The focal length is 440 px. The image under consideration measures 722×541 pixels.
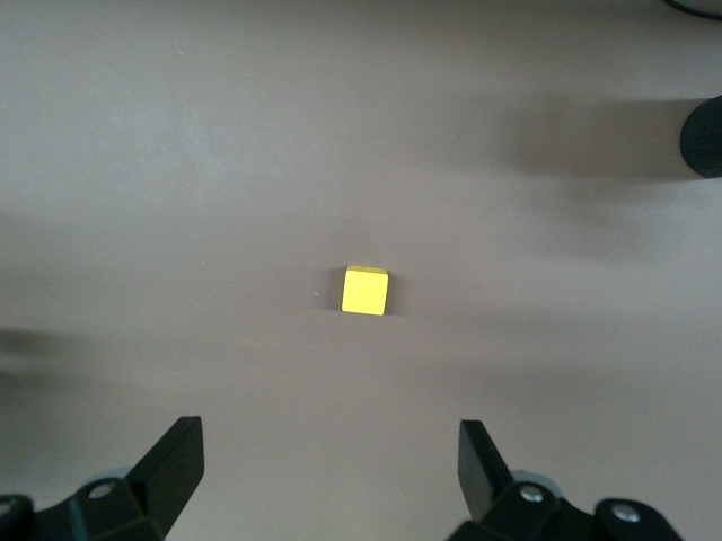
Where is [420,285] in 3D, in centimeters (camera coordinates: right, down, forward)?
(7.2, 1.7, 55.8)

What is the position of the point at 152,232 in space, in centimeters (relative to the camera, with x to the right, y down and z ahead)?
(-26.9, -5.1, 55.4)

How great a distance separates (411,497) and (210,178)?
50.5 centimetres

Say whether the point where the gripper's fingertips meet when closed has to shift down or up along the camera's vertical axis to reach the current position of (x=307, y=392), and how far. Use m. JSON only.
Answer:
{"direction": "down", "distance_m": 0.101}

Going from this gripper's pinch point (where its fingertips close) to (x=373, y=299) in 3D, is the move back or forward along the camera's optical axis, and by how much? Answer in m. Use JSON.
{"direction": "forward", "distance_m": 0.345}

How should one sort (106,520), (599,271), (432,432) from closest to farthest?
(106,520), (599,271), (432,432)

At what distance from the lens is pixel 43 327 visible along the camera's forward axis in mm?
575

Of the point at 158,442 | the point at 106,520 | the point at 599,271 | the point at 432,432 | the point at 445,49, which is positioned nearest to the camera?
the point at 106,520

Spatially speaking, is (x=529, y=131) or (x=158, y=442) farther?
(x=529, y=131)

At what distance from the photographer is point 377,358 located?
0.574m

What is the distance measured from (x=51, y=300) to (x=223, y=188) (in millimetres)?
277

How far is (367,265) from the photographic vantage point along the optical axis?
0.556 metres

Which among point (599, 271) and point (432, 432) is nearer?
point (599, 271)

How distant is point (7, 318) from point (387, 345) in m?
0.506

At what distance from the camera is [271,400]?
0.585 m

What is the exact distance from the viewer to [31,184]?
1.799ft

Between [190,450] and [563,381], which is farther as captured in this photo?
[563,381]

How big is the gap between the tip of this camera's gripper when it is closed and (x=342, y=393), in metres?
0.431

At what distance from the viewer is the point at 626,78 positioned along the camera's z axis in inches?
20.38

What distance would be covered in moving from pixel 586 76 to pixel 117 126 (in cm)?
57.4

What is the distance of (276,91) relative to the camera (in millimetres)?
527

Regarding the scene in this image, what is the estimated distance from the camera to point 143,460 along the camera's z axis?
0.396 feet

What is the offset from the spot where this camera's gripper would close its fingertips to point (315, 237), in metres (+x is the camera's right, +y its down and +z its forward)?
(-0.050, -0.104, 0.388)

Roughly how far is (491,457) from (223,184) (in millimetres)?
499

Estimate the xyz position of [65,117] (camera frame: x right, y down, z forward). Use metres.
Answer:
(-0.369, -0.192, 0.536)

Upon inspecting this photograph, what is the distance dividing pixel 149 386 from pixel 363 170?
1.326 ft

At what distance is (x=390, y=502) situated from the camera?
60.4 centimetres
